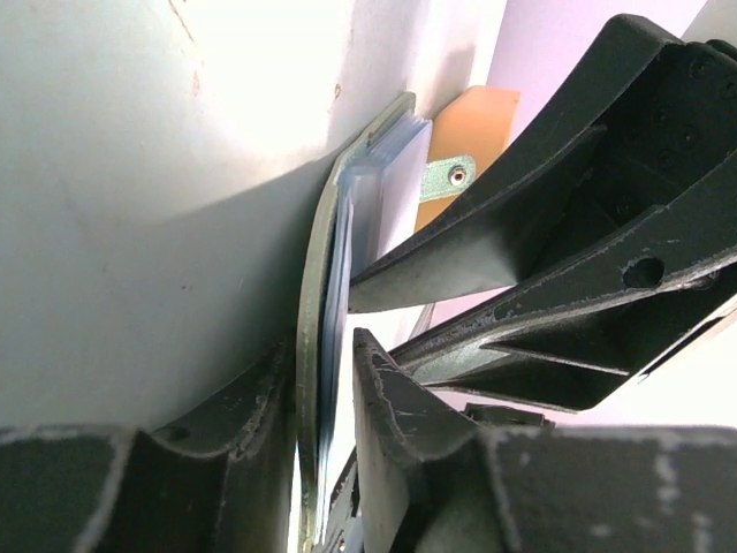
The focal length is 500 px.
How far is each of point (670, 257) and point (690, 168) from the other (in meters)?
0.03

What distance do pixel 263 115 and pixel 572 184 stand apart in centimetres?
11.1

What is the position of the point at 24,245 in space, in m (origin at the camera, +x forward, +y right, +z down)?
(0.053, -0.039, -0.003)

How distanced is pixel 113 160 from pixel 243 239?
0.04 meters

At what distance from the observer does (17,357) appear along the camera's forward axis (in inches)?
2.19

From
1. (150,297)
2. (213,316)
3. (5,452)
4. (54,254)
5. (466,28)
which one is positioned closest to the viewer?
(5,452)

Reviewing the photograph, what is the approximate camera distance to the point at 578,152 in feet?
0.51

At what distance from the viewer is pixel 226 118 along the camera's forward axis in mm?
86

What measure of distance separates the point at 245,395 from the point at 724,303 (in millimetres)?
125

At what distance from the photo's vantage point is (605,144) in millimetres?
158

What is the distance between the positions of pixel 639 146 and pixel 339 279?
100 millimetres

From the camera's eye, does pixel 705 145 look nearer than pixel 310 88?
No

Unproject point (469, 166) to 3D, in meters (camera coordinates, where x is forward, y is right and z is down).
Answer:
(0.246, 0.048, -0.054)

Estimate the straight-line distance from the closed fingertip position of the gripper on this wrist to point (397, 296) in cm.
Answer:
3.8

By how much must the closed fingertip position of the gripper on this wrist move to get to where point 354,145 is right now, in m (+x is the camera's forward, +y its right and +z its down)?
(0.007, 0.009, -0.059)

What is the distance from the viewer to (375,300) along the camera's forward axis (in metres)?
0.17

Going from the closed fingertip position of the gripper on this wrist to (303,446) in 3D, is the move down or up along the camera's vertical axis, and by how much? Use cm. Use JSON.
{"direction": "down", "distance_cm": 2.4}

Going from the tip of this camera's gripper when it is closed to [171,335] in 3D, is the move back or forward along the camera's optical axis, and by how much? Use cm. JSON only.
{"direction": "back", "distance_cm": 6.2}

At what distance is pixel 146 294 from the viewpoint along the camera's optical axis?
7.7 cm

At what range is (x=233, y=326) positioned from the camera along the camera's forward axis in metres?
0.11

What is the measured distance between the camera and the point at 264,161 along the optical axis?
4.09 inches

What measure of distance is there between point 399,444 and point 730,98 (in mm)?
131

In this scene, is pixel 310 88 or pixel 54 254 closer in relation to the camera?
pixel 54 254

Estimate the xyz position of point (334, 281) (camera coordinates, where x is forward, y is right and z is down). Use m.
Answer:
(0.129, -0.009, 0.001)

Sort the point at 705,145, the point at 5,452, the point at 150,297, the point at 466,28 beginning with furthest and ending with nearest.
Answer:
the point at 466,28 > the point at 705,145 > the point at 150,297 > the point at 5,452

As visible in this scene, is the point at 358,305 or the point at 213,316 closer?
the point at 213,316

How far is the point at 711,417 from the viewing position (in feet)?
2.38
